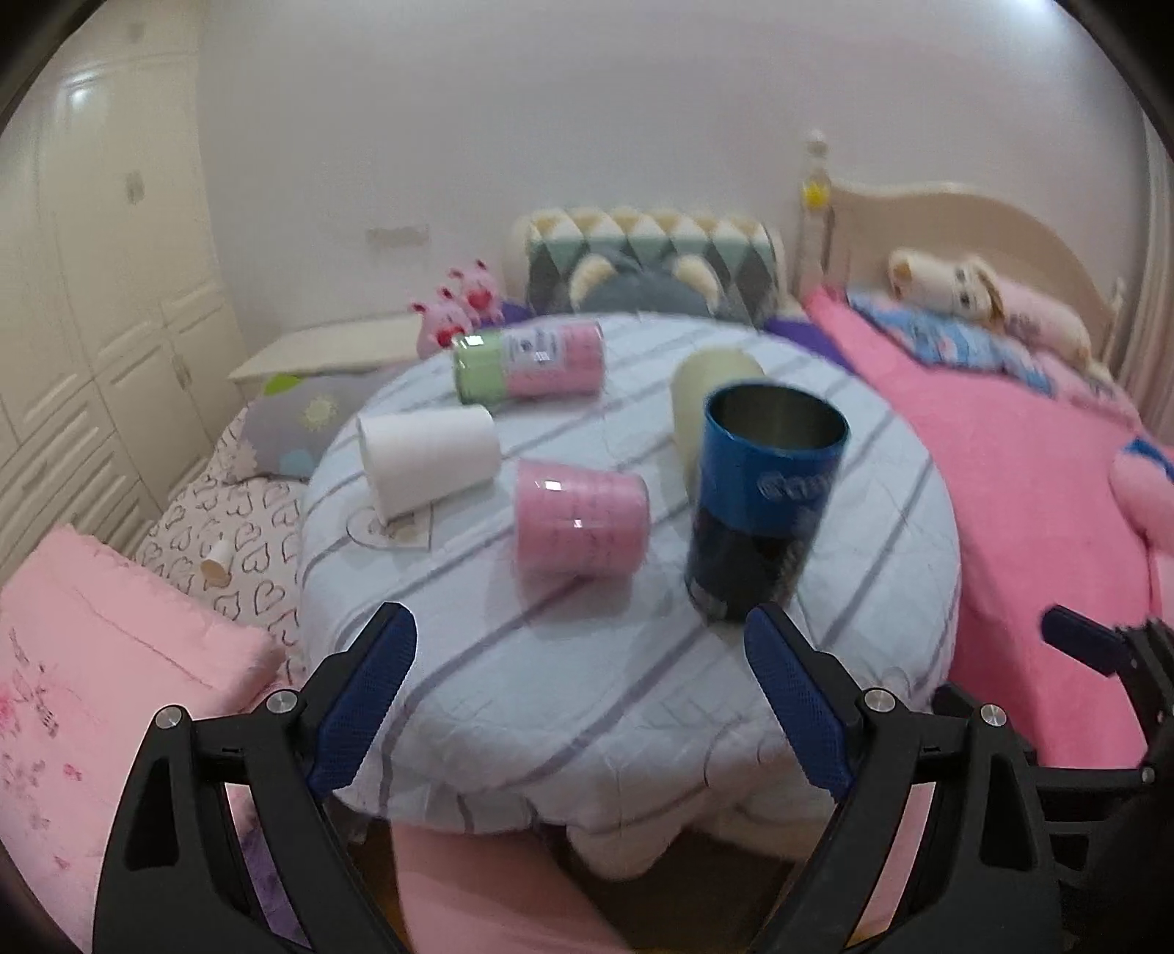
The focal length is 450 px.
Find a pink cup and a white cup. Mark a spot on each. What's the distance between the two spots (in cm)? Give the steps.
Pink cup: at (580, 518), depth ≈ 22.0 cm
White cup: at (430, 459), depth ≈ 27.0 cm
Difference in the image plane ≈ 9.7 cm
Depth difference = 27.0 − 22.0 = 5.0 cm
Total distance = √(difference in the image plane² + depth difference²) = √(9.7² + 5.0²) = 10.9 cm
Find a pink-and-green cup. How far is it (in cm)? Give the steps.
Pixel: (529, 360)
Opposite edges: (453, 372), (603, 354)
Size in pixels = √((603 − 453)² + (372 − 354)²) = 151 px
True size ≈ 13.1 cm
Depth = focal length × true size / size in pixels = 450 × 13.1 / 151 = 39.0 cm
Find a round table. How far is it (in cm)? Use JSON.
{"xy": [602, 698], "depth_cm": 19.4}
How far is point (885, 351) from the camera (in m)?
0.853
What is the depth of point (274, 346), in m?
1.425
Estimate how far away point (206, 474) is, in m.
1.082
